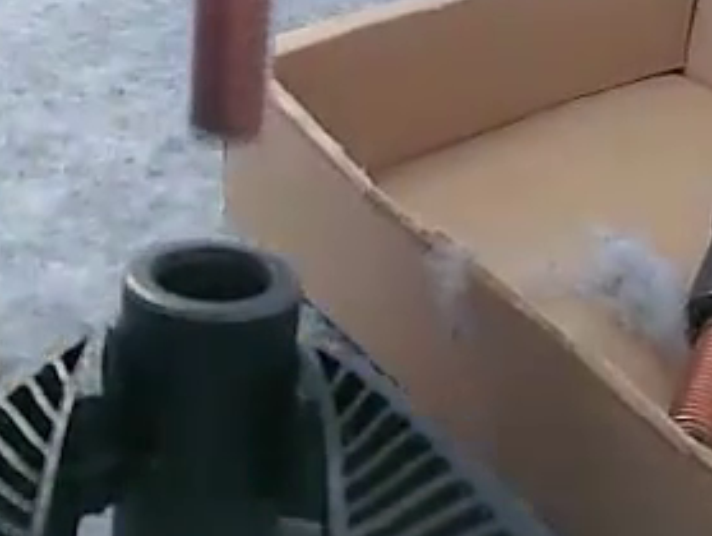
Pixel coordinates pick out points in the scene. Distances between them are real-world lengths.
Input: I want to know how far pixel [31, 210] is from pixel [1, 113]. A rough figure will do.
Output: 0.04 m.
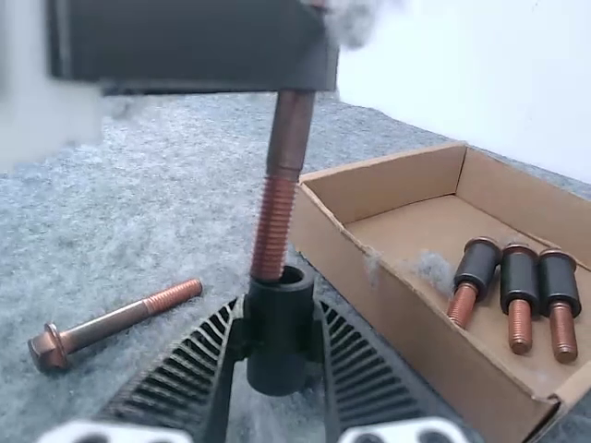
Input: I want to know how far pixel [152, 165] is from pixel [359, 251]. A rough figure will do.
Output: 0.20 m.
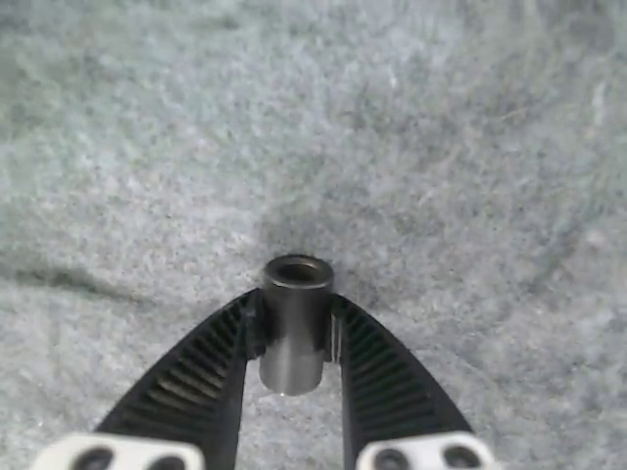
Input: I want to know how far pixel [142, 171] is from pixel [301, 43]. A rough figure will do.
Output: 0.05 m.
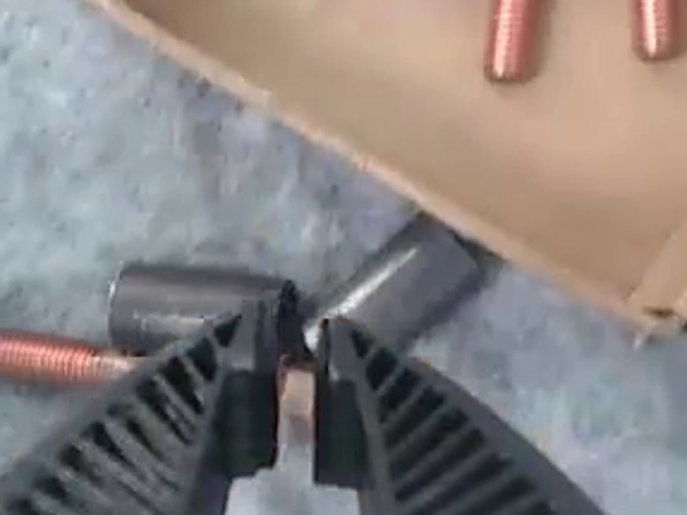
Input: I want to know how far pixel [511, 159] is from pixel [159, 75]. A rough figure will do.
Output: 0.08 m.
